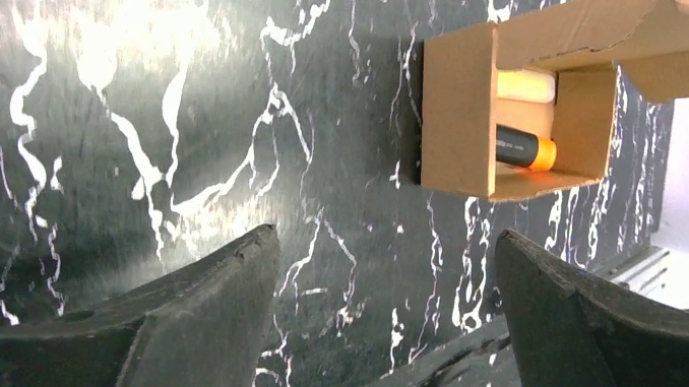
- Check whether the orange-tipped black marker sits less than 90 mm away from the jaw tips.
A: No
B: Yes
- A: No
- The box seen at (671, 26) — left of the gripper or not?
A: Yes
B: No
- B: No
- I need the approach-axis distance from the fingertips to the box.
A: 219 mm
B: 75 mm
C: 128 mm
- C: 128 mm
